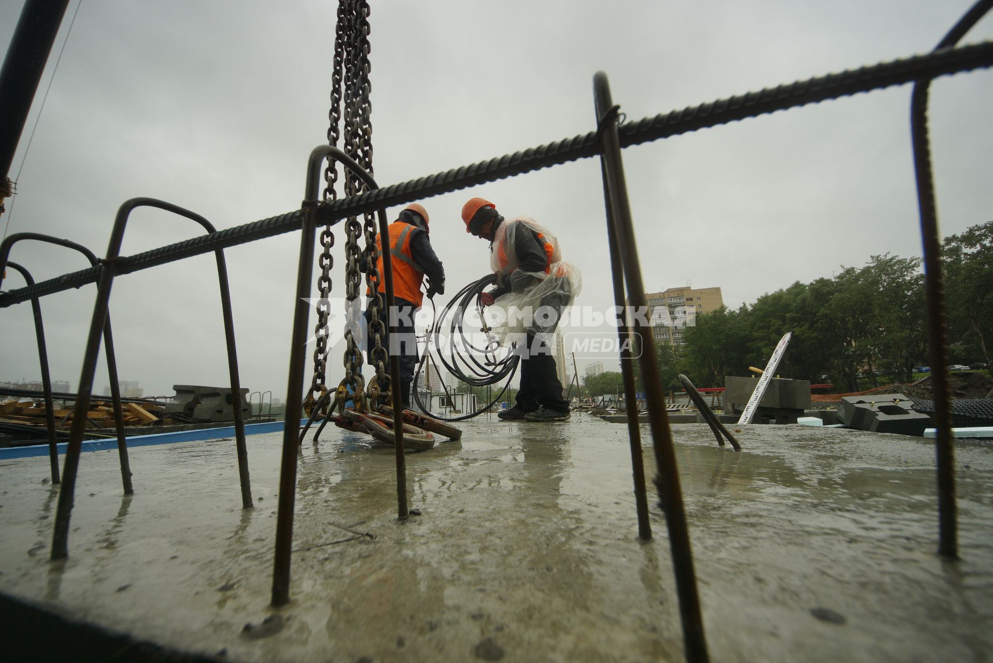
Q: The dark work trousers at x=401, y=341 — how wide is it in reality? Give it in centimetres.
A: 39
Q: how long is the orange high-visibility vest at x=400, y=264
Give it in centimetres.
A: 63
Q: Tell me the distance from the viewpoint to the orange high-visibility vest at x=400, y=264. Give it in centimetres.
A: 376
